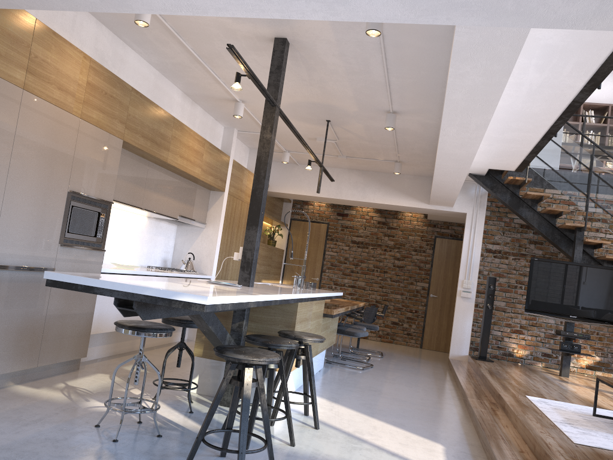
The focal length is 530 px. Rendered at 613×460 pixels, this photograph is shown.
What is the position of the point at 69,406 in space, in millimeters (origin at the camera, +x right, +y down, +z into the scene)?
(-1535, 1091, 3433)

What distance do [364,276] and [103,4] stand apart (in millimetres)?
8108

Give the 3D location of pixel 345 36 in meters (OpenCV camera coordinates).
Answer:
(0.29, -1.51, 3.98)

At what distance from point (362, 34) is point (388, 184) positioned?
15.6 ft

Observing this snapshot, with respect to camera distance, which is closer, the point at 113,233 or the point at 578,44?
the point at 578,44

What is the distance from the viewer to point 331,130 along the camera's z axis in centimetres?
649

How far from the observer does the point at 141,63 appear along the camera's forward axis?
502cm

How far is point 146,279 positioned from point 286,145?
497 centimetres

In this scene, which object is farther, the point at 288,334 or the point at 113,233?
the point at 113,233

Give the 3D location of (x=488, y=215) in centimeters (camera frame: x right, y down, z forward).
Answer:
(280, -35, 819)

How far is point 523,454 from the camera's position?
3455 mm

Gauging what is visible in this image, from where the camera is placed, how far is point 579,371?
7.73 metres

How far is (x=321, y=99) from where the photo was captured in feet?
17.9

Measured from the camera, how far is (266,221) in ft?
32.6

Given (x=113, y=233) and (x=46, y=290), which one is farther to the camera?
(x=113, y=233)

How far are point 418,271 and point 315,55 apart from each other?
637 centimetres

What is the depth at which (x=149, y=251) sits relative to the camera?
652cm

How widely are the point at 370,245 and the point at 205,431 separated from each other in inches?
309

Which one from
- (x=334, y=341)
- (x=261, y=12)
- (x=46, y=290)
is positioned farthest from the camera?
(x=334, y=341)

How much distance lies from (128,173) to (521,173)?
5.87 meters

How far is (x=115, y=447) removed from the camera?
2858 mm

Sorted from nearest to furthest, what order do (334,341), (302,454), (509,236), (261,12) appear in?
(261,12) → (302,454) → (334,341) → (509,236)

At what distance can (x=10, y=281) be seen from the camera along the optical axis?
3.54 meters
